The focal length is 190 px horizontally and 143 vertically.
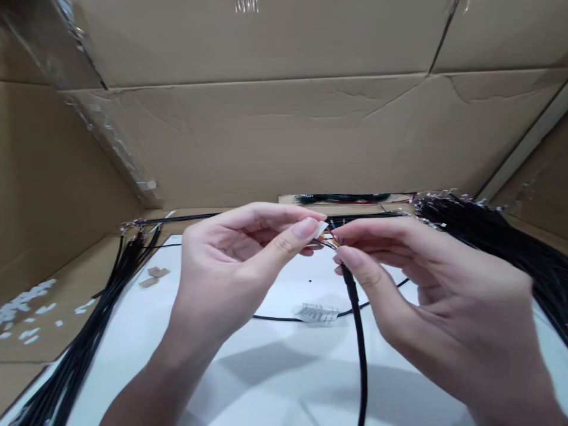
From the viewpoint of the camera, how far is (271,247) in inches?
4.08

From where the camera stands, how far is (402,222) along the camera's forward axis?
0.095 meters

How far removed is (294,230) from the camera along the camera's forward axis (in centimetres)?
11.0

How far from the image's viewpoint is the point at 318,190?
649 mm

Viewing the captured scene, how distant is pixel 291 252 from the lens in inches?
4.12

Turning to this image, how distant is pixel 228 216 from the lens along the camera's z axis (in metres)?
0.113

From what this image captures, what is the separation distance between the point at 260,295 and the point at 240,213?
58 mm

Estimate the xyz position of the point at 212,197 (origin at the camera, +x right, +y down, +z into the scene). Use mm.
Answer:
(-251, -73, 665)

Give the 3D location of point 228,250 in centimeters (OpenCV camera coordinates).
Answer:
(-3.6, 3.3, 12.5)

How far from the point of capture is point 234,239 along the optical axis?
0.399 ft

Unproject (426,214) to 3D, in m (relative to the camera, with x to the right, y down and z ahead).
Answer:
(0.439, 0.004, 0.594)

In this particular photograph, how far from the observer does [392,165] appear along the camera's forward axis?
0.577 meters

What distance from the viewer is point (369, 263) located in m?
0.103
